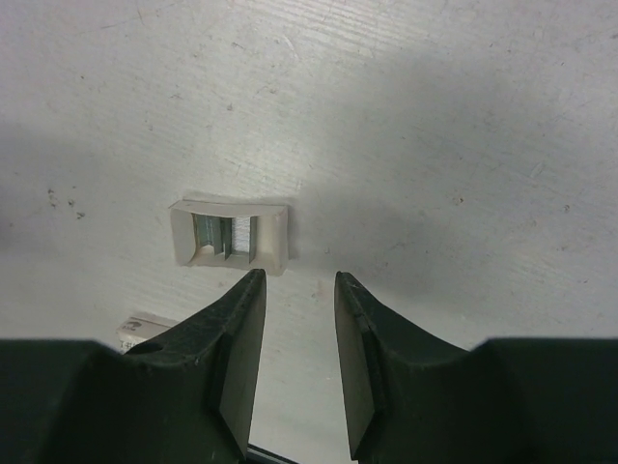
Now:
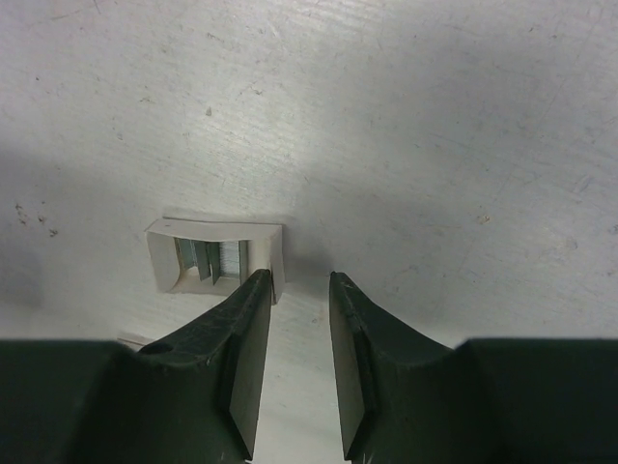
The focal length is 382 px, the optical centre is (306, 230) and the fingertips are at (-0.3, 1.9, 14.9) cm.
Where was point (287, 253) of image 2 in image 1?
[291, 230]
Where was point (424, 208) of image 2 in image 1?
[409, 191]
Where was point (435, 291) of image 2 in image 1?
[420, 266]
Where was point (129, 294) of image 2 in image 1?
[146, 273]
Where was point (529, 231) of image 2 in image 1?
[496, 211]
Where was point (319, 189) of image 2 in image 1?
[320, 175]
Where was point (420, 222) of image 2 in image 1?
[406, 204]
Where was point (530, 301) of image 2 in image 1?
[499, 274]
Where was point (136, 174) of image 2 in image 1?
[162, 161]
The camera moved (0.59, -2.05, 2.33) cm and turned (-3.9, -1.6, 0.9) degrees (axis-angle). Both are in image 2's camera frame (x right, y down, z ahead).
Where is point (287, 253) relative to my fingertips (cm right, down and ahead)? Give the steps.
Match in image 1: (291, 230)
Lens distortion: small
With the camera's turn undone = (291, 230) rotated by (3.9, 1.6, -0.9) degrees = (301, 204)
Shift in y = 204 - 253 = -49 px
Pixels from centre = 204 - 230 = -26 px
Depth = (focal length * move down - pixels from centre * move ahead) / shift = (382 * (-2.05) - (-26) * 2.33) / (-49) = (-783.1 - (-60.58)) / (-49) = -722.52 / (-49) = 14.7 cm
Right of the camera = (x - centre x) * depth / focal length = (287 - 306) * 14.7 / 382 = -0.7 cm
Down from the camera = (y - centre y) * depth / focal length = (253 - 230) * 14.7 / 382 = 0.9 cm
From the fingertips = (right, down, depth) - fingertips = (-0.7, 0.9, 14.7) - (-0.3, 1.9, 14.9) = (-0.4, -1.0, -0.2) cm
Between the fingers? maybe
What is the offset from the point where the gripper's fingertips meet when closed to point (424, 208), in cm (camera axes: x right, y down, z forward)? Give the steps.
Match in image 1: (409, 191)
Lens distortion: small
With the camera's turn undone = (409, 191) rotated by (3.9, 1.6, -0.9) degrees = (421, 162)
Shift in y = 162 - 208 = -46 px
Pixels from centre = 162 - 230 = -68 px
Depth = (focal length * move down - pixels from centre * move ahead) / shift = (382 * (-2.05) - (-68) * 2.33) / (-46) = (-783.1 - (-158.44)) / (-46) = -624.66 / (-46) = 13.6 cm
Right of the camera = (x - centre x) * depth / focal length = (424 - 306) * 13.6 / 382 = 4.2 cm
Down from the camera = (y - centre y) * depth / focal length = (208 - 230) * 13.6 / 382 = -0.8 cm
From the fingertips = (right, down, depth) - fingertips = (4.2, -0.8, 13.6) - (-0.3, 1.9, 14.9) = (4.5, -2.7, -1.3) cm
Between the fingers? no
